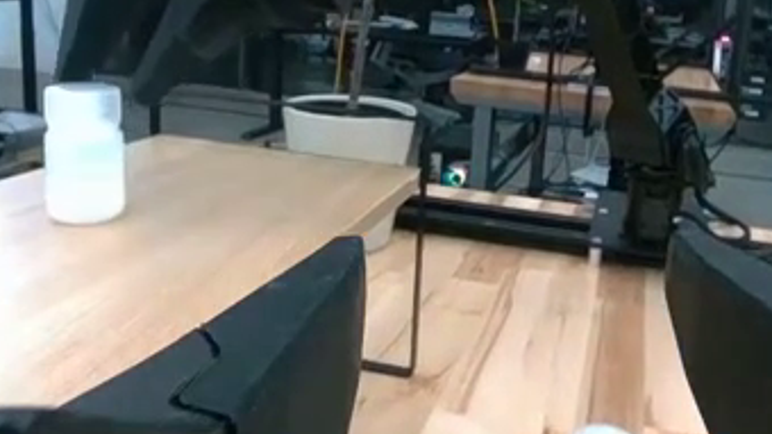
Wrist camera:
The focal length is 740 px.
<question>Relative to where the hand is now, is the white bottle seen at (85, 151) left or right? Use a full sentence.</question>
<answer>For alignment with the white bottle seen at (85, 151), the direction of travel is left.</answer>
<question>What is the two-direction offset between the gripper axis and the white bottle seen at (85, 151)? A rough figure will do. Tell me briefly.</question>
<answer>The gripper should go 172mm left and 60mm down.</answer>
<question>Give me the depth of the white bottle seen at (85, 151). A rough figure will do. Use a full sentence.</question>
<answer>Looking through the camera, the white bottle seen at (85, 151) is about 325mm away.</answer>
